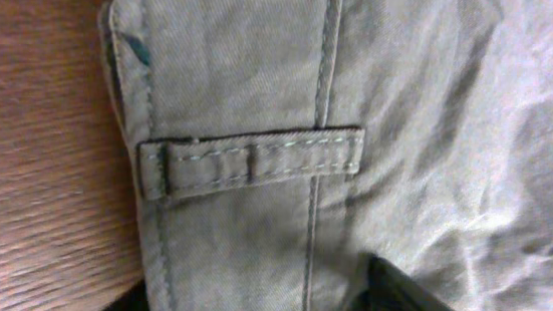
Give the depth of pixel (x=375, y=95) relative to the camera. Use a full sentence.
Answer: The depth of pixel (x=375, y=95) is 82 millimetres.
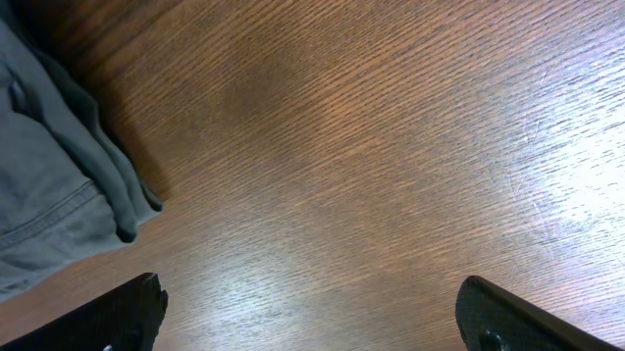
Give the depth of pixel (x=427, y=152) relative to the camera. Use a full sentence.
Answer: The depth of pixel (x=427, y=152) is 163 millimetres.
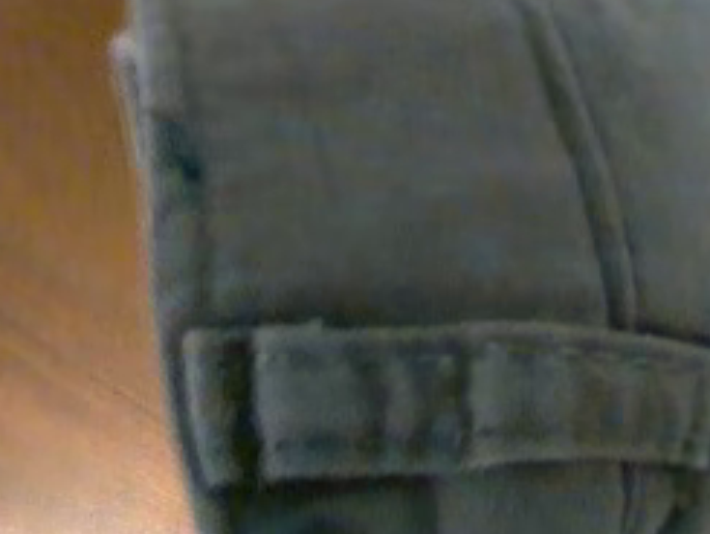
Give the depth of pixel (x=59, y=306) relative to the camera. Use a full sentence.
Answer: The depth of pixel (x=59, y=306) is 373 millimetres.
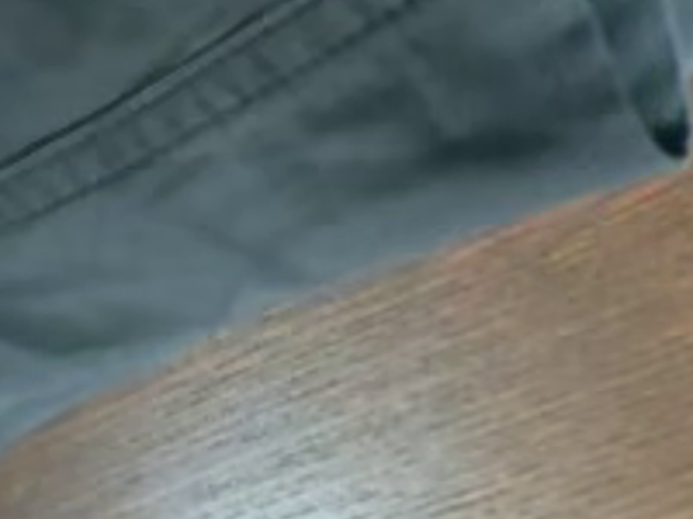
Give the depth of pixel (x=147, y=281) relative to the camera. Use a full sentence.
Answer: The depth of pixel (x=147, y=281) is 187 millimetres.
